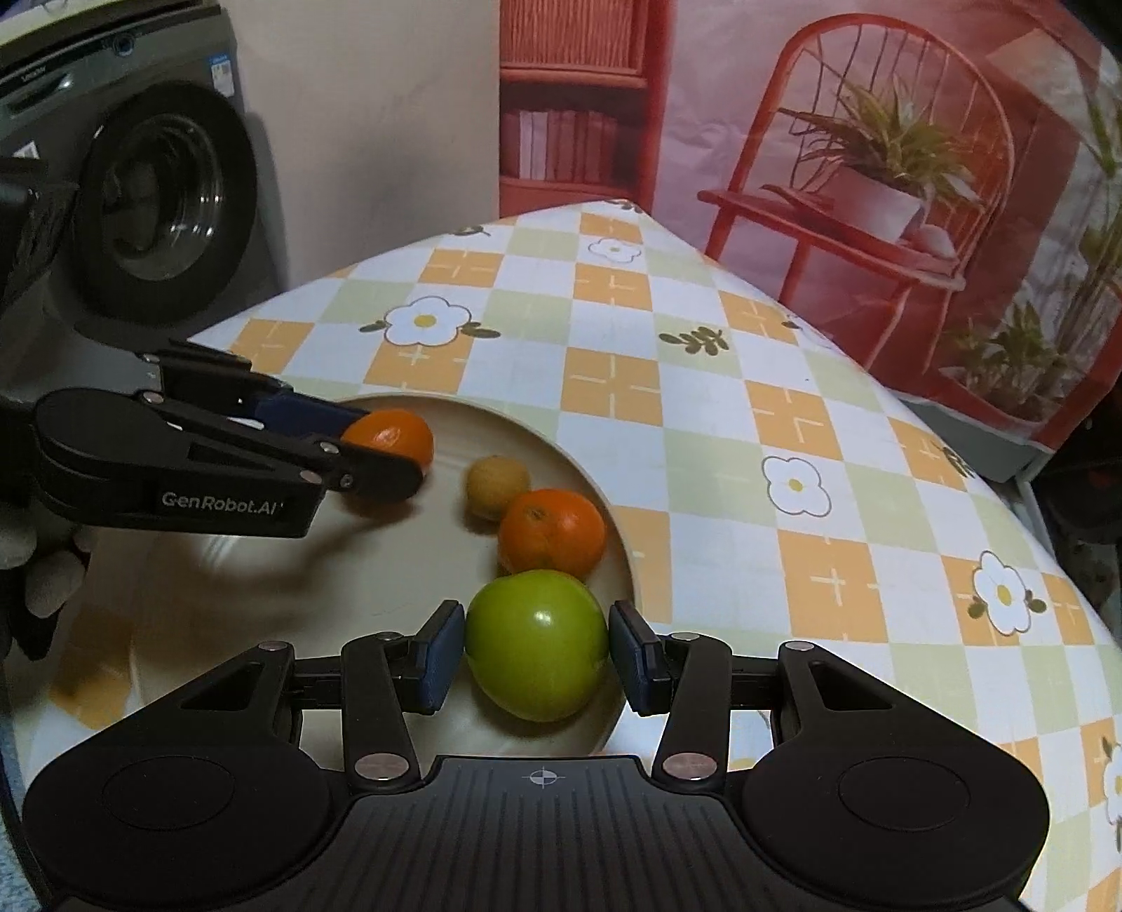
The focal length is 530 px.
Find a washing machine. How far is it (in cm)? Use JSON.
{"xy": [141, 190], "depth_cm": 70.6}
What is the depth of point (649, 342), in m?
0.31
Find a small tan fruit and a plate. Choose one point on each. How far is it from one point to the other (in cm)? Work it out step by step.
Small tan fruit: at (498, 486), depth: about 20.5 cm
Plate: at (449, 583), depth: about 20.2 cm
Offset across the image: about 4.3 cm
Depth offset = 20.5 - 20.2 = 0.3 cm
Straight-line distance = sqrt(offset across the image^2 + depth offset^2) = sqrt(4.3^2 + 0.3^2) = 4.3 cm
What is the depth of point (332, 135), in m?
0.85
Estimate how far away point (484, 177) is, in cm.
89.5
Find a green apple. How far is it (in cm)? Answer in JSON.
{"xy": [537, 642], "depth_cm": 12.9}
